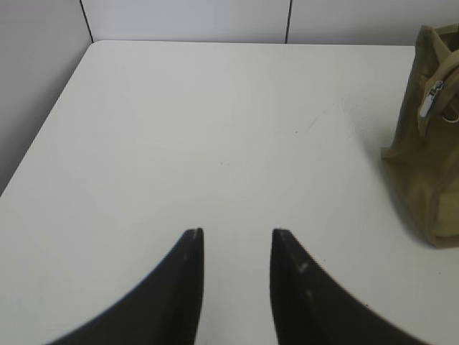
How far is the bag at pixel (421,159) from the end effector fingertips, in centimetres? Digits only. 37.5
